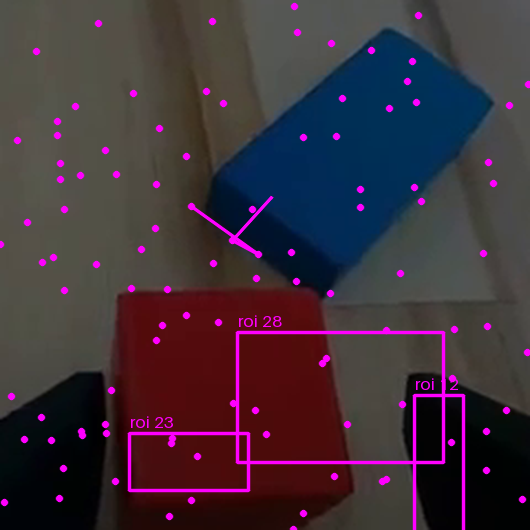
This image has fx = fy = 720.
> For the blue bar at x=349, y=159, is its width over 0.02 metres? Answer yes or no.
Yes.
